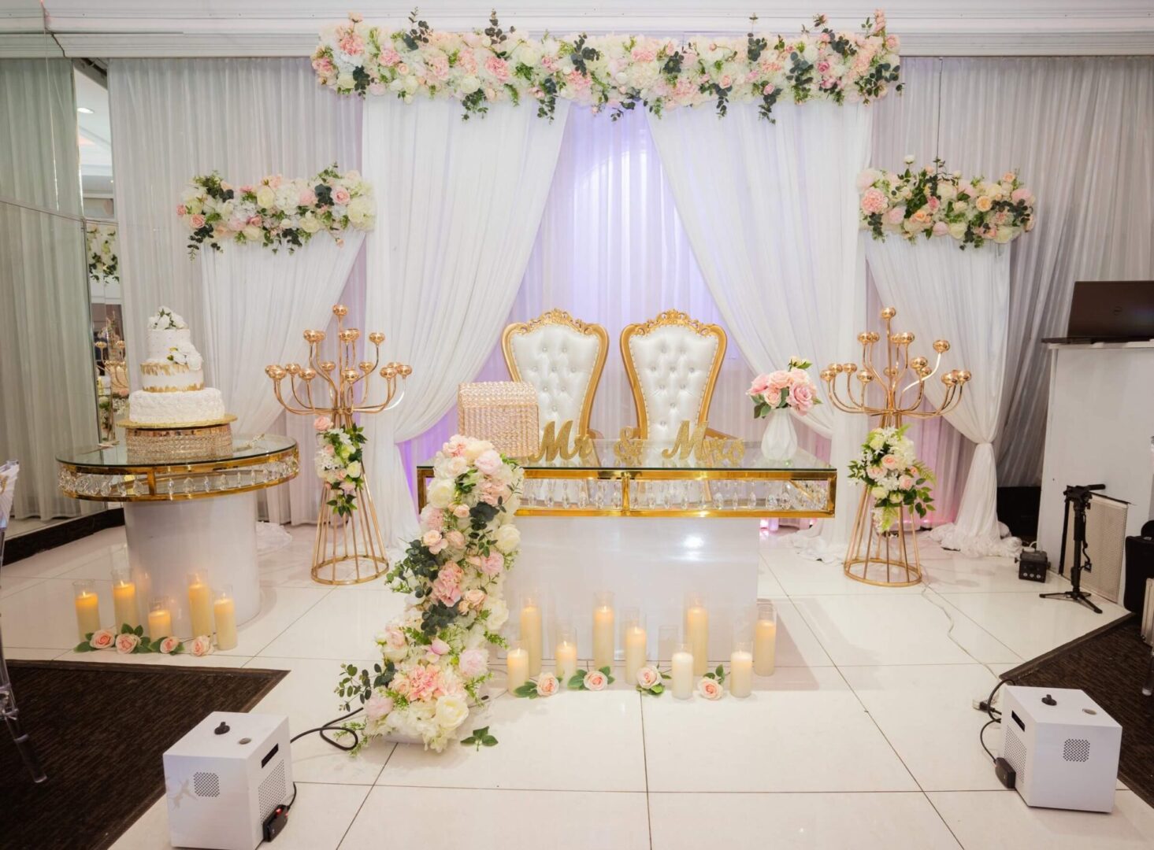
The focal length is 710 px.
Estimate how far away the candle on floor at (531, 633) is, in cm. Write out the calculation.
Edges: (531, 599), (530, 677)
True size ≈ 31.6 cm
Apparent size = √((531 - 530)² + (677 - 599)²) = 78 px
Depth = focal length · true size / apparent size = 710 · 31.6 / 78 = 287.6 cm
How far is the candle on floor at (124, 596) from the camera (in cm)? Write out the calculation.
Edges: (122, 569), (128, 628)
True size ≈ 26.9 cm
Apparent size = √((128 - 122)² + (628 - 569)²) = 59 px
Depth = focal length · true size / apparent size = 710 · 26.9 / 59 = 323.7 cm
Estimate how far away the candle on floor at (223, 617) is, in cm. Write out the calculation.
Edges: (223, 591), (226, 650)
True size ≈ 26.1 cm
Apparent size = √((226 - 223)² + (650 - 591)²) = 59 px
Depth = focal length · true size / apparent size = 710 · 26.1 / 59 = 314.1 cm
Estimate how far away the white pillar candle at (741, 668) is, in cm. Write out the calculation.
Edges: (744, 647), (739, 698)
True size ≈ 19.5 cm
Apparent size = √((744 - 739)² + (698 - 647)²) = 51 px
Depth = focal length · true size / apparent size = 710 · 19.5 / 51 = 271.5 cm
